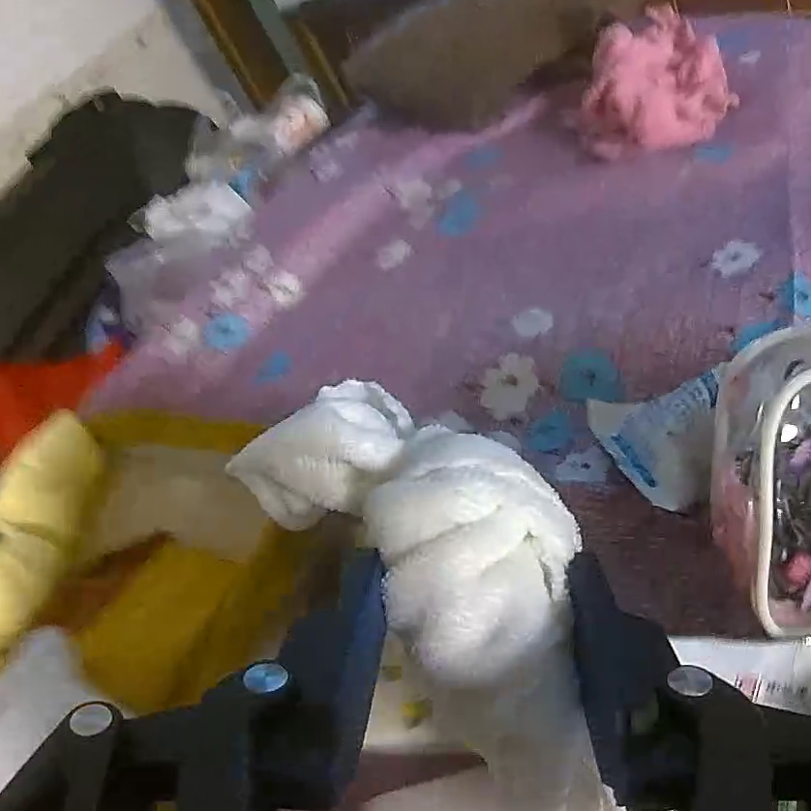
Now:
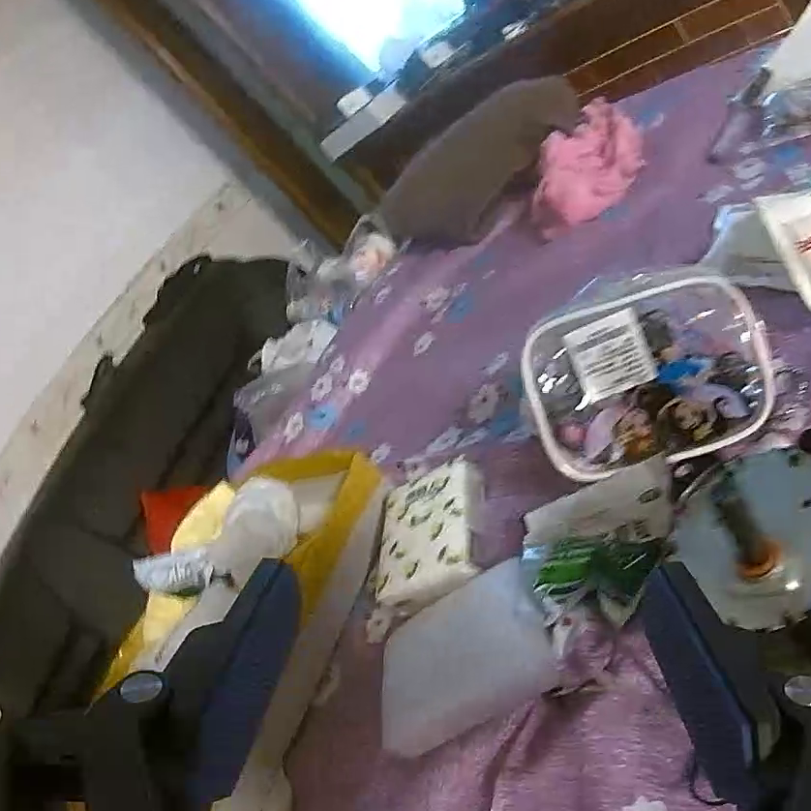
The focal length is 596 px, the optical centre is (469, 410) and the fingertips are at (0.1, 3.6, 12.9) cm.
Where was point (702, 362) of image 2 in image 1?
out of view
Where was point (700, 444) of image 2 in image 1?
out of view
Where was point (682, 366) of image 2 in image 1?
out of view
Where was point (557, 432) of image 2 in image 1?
[786, 559]
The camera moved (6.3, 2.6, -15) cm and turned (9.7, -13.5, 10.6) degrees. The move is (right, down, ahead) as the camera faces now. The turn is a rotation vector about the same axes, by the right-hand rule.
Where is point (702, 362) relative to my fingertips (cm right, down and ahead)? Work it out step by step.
In image 1: out of view, so can't triangulate
Estimated depth: about 22.1 cm
Right of the camera: about 9.2 cm
Down from the camera: about -1.9 cm
From the fingertips = (right, down, depth) - fingertips = (9.2, -1.9, 22.1) - (0.1, 3.6, 12.9) = (9.1, -5.5, 9.2) cm
Between the fingers? no
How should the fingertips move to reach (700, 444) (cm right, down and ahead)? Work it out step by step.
In image 1: out of view, so can't triangulate
Estimated depth: about 22.6 cm
Right of the camera: about 9.2 cm
Down from the camera: about 1.4 cm
From the fingertips = (right, down, depth) - fingertips = (9.2, 1.4, 22.6) - (0.1, 3.6, 12.9) = (9.1, -2.2, 9.7) cm
Between the fingers? no
